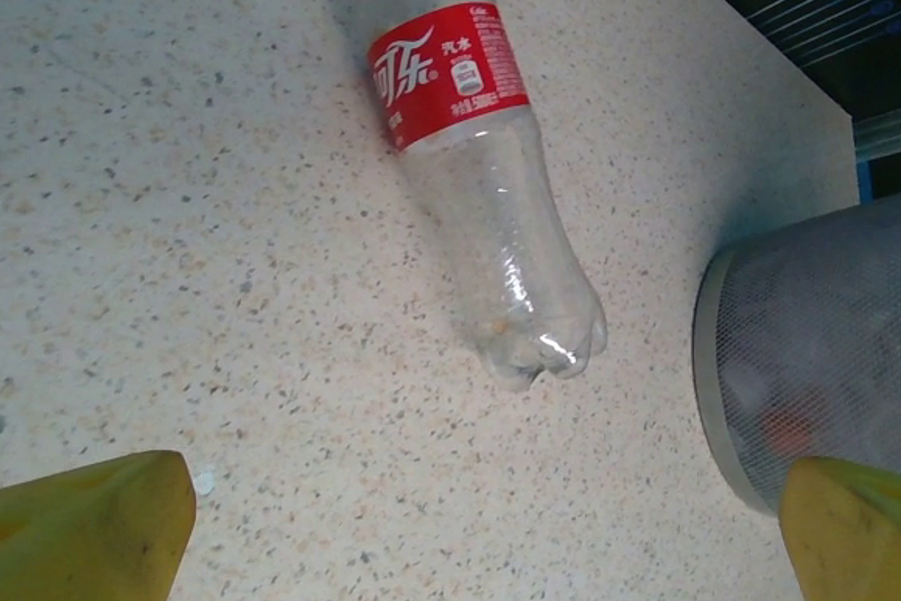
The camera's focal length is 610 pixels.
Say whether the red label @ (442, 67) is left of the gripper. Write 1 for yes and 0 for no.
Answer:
1
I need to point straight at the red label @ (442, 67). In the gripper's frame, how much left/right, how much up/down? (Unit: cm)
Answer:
1.8 cm to the left, then 3.3 cm up
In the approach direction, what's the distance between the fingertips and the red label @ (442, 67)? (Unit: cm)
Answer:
18.4 cm
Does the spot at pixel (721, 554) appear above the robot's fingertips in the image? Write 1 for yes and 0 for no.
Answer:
0
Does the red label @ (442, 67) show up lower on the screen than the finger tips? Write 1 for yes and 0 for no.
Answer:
0
